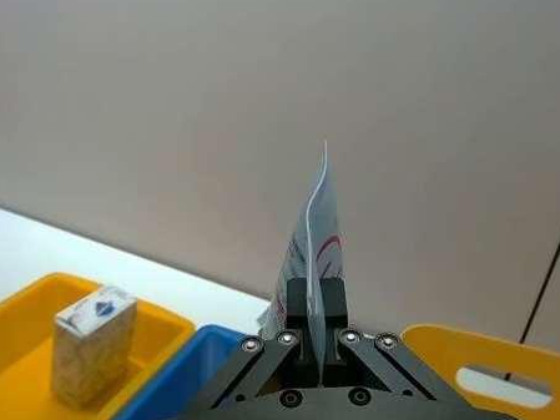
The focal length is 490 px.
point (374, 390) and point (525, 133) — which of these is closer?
point (374, 390)

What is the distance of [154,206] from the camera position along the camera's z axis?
24.96 inches

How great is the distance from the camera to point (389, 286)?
546 millimetres

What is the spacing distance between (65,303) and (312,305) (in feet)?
1.30

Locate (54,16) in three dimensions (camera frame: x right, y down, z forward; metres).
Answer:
(-0.263, -0.226, 0.588)

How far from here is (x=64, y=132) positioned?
647mm

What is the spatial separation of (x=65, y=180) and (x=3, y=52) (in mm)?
174

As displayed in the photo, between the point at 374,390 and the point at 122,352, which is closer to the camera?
the point at 374,390

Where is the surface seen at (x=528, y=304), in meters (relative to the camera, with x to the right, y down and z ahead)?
(0.258, 0.099, 0.494)

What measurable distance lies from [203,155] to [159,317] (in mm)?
209

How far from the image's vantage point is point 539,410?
0.41 meters

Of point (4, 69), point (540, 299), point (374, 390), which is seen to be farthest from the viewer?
point (4, 69)

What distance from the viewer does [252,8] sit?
1.625 feet

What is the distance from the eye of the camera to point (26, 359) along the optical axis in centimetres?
45.9

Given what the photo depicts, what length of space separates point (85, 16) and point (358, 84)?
326 mm

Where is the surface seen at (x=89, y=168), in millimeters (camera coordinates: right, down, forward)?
(-249, -53, 653)

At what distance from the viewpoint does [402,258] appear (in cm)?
52.9

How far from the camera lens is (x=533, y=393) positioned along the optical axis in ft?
1.68

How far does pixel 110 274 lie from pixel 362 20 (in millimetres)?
424

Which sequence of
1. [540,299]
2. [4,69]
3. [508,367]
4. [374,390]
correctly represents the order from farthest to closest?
1. [4,69]
2. [540,299]
3. [508,367]
4. [374,390]

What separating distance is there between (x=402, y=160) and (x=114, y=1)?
35.8cm

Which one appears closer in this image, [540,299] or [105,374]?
[105,374]

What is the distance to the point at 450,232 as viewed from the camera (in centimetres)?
49.9
